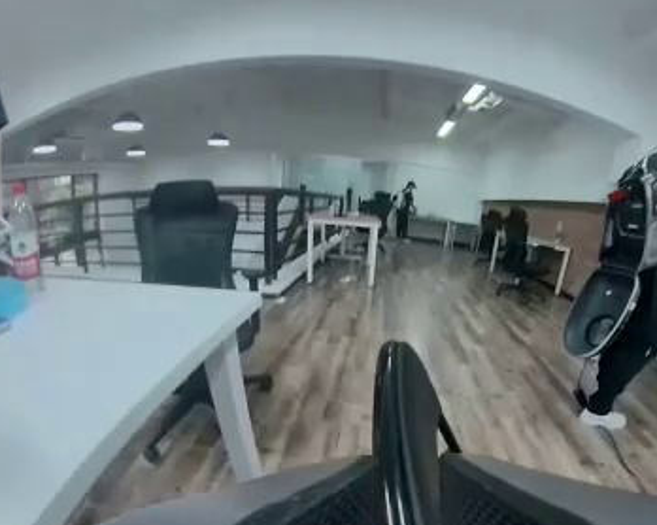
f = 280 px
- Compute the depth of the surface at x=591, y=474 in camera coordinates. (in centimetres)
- 65.2 centimetres
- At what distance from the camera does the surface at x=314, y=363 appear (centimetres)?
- 169.3 centimetres
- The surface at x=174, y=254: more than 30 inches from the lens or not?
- Yes
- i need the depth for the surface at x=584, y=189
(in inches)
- 113.3 inches
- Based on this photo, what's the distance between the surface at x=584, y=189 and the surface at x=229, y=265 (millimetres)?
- 4233 millimetres
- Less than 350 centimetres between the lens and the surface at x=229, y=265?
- Yes
